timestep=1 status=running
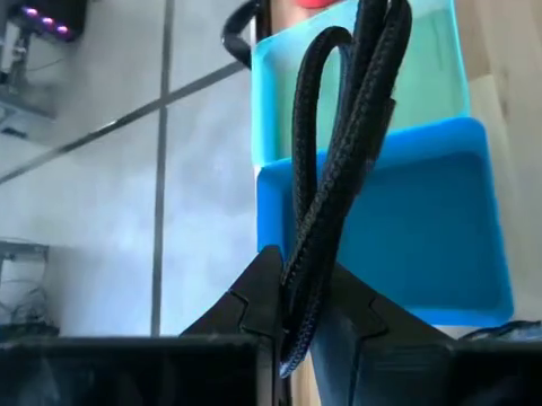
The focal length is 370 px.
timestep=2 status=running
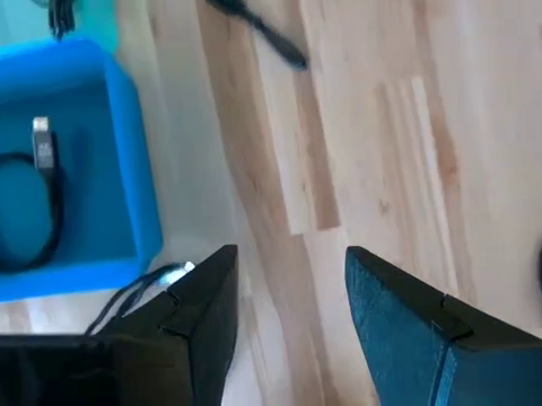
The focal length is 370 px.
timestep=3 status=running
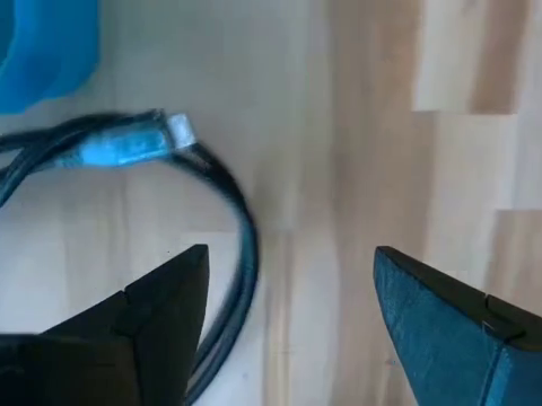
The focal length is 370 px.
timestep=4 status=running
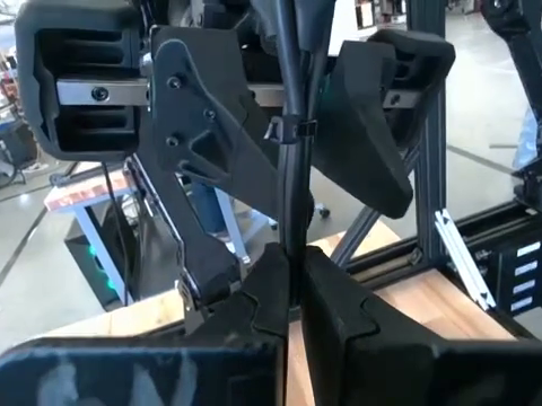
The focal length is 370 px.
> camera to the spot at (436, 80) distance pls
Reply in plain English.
0.19 meters or so.
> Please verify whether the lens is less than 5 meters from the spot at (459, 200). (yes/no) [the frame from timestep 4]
yes
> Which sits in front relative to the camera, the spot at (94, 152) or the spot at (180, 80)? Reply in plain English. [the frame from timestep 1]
The spot at (180, 80) is nearer.
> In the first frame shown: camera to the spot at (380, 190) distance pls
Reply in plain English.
Depth: 0.44 meters.
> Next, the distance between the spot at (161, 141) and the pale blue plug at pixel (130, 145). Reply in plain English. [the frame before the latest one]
0.01 meters
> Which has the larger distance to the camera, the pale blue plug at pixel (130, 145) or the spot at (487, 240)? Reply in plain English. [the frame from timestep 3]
The spot at (487, 240) is further.
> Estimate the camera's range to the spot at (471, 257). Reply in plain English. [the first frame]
Looks like 0.37 meters.
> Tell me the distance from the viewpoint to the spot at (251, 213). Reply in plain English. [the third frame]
Maybe 0.15 meters.
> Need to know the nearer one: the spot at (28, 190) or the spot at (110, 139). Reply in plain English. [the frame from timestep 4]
The spot at (110, 139) is nearer the lens.
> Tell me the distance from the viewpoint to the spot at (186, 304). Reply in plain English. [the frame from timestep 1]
The depth is 1.83 meters.
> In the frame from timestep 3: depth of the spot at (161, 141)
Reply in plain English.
Its depth is about 0.11 meters.
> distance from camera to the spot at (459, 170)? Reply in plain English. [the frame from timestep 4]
Roughly 2.77 meters.
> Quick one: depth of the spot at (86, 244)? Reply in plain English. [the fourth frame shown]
The depth is 1.92 meters.
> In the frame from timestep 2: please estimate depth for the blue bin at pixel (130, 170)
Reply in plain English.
0.28 meters, roughly.
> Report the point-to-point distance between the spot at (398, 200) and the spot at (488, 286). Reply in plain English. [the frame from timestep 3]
Around 0.06 meters, point to point.
